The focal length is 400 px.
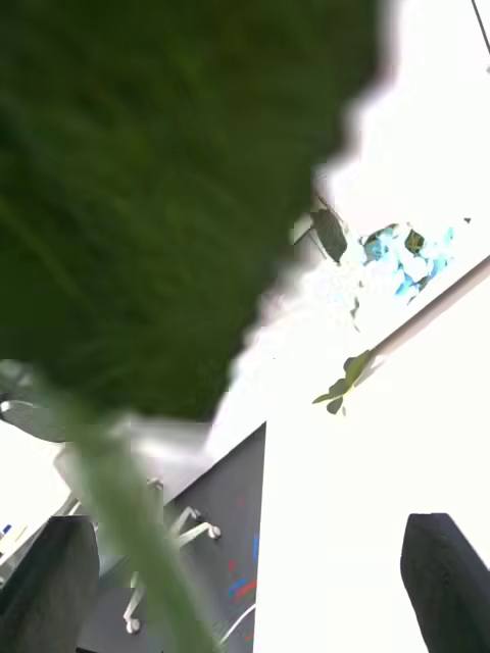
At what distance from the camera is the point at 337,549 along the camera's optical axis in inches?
15.24

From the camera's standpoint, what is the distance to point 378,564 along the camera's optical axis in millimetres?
338

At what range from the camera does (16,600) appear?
75 millimetres

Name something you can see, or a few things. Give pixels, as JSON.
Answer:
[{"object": "stem", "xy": [138, 541]}]

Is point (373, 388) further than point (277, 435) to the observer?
No

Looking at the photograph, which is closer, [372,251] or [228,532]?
[372,251]

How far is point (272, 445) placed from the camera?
2.189 ft

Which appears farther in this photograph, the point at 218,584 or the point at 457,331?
the point at 218,584

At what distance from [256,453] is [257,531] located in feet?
2.19

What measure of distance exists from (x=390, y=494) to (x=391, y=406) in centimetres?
12.7

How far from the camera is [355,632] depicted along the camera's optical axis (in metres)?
0.31

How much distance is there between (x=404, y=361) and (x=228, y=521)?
198.8 cm

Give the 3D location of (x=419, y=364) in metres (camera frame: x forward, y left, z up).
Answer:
(0.505, -0.226, -0.047)

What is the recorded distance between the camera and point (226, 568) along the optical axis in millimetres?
1894

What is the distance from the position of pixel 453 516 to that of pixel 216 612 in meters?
1.78

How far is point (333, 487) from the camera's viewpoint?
0.46 m

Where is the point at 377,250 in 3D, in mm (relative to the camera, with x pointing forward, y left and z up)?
(556, -190, 108)

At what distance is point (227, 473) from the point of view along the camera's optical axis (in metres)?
2.70
